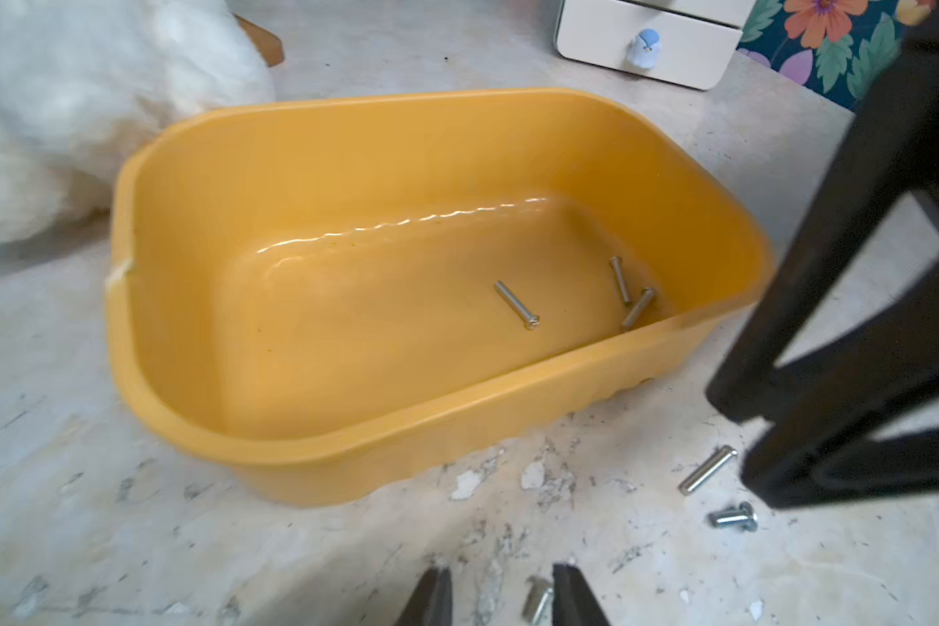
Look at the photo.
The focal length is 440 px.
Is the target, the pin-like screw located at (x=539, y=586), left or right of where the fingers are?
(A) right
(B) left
A
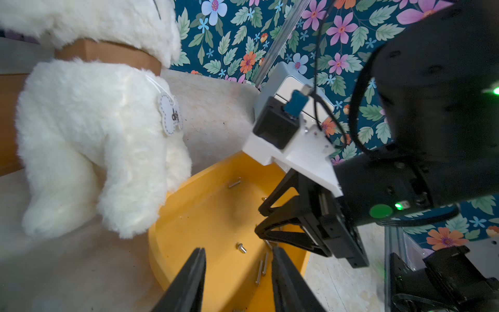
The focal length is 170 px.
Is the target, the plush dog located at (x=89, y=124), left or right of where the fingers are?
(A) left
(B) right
A
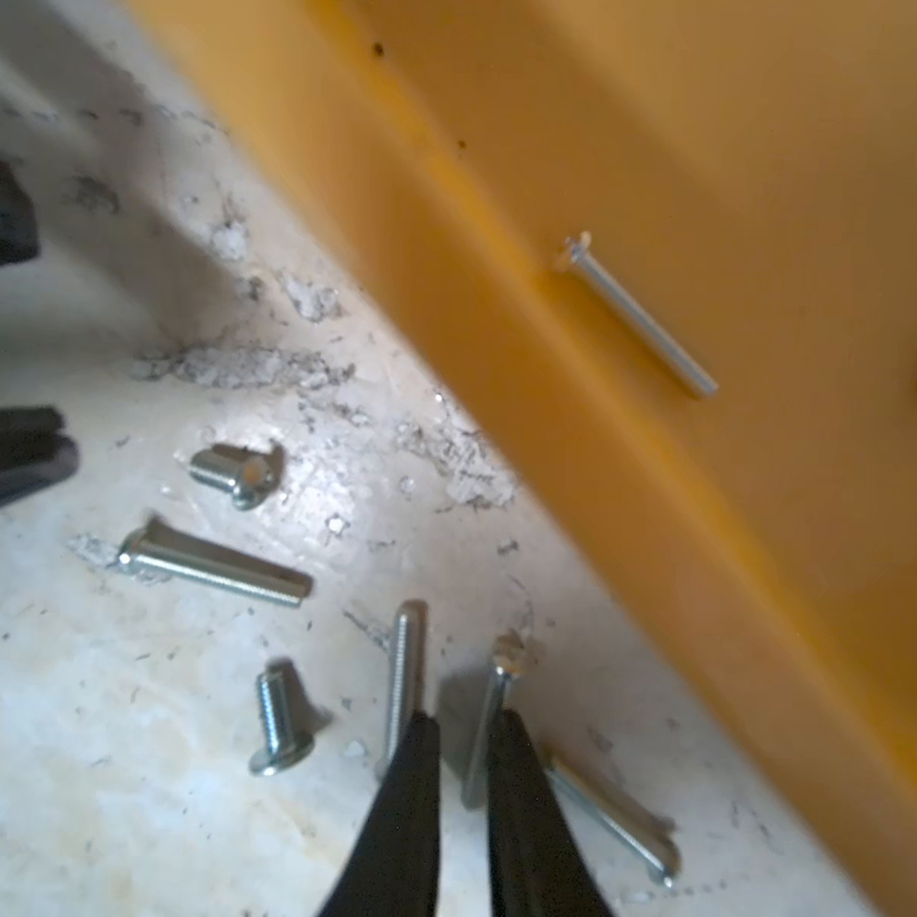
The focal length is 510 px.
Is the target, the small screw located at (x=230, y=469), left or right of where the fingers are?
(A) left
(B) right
A
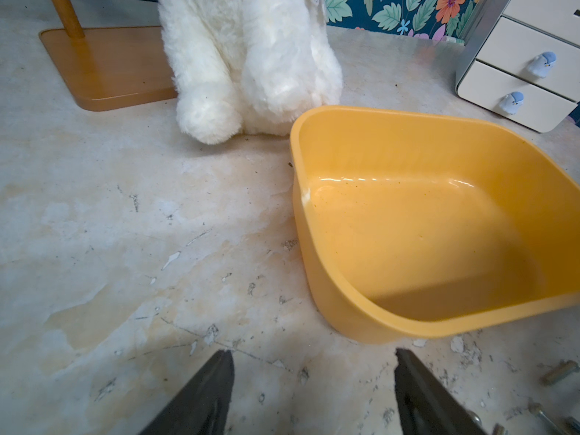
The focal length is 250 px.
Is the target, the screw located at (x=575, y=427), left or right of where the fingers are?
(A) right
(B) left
A
